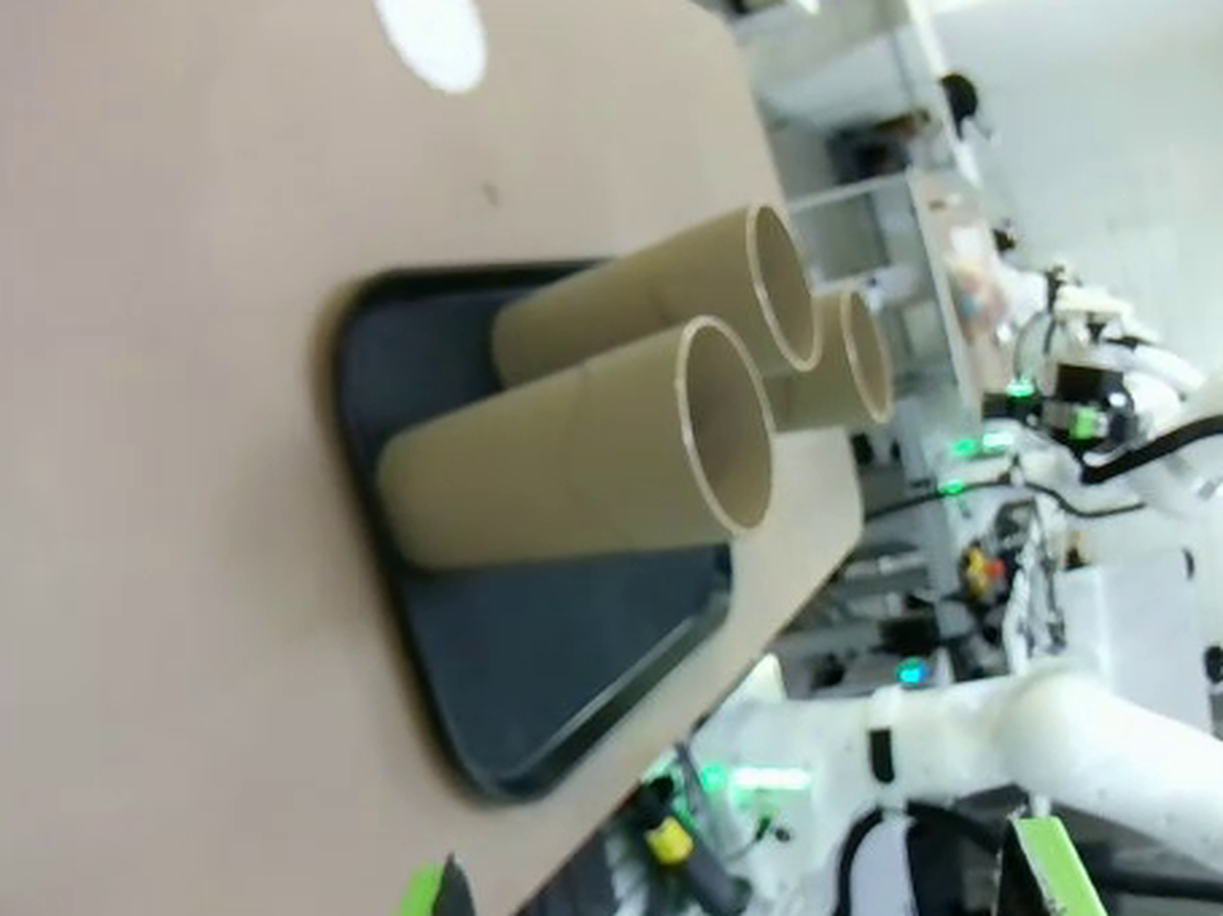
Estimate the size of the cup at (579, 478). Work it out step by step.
Real size ≈ 16.8 cm
Endpoints: (399, 545), (766, 409)
Size in the image = √((766 − 399)² + (545 − 409)²) = 391 px
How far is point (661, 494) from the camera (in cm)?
34.8
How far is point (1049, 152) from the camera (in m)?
4.566
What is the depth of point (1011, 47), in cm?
394.3
